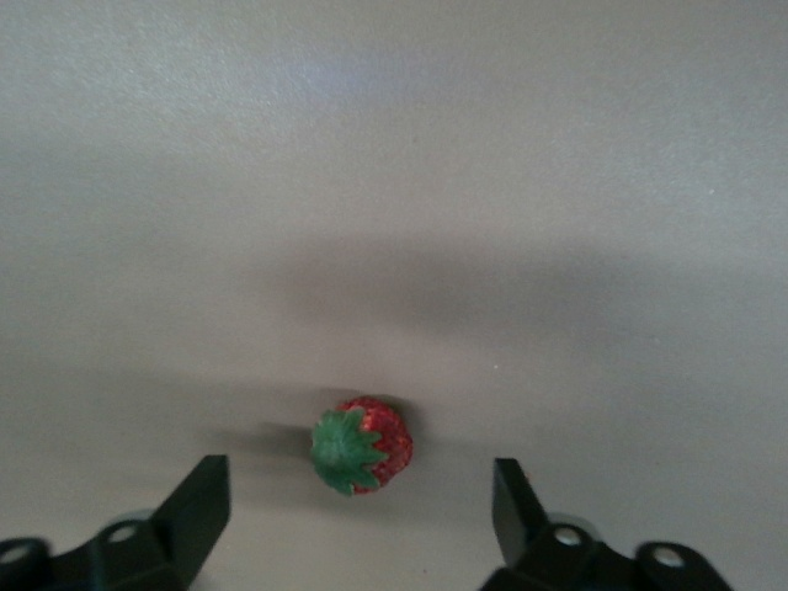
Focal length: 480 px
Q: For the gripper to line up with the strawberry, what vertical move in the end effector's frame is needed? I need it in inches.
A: up by 0.5 inches
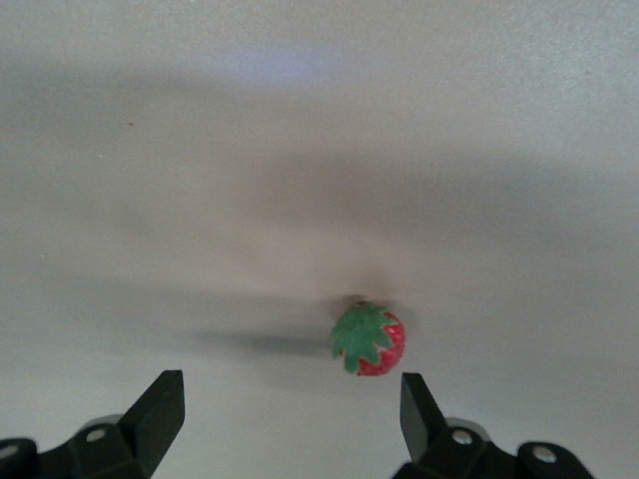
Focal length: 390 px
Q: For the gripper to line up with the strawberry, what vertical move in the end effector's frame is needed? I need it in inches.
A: up by 0.8 inches
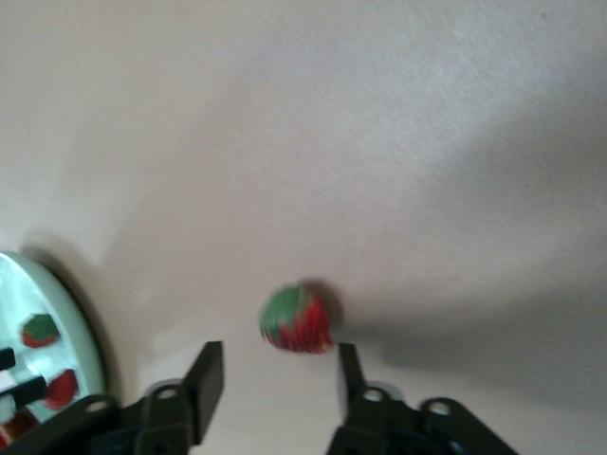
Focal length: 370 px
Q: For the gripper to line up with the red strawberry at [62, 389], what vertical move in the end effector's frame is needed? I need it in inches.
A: down by 4.4 inches
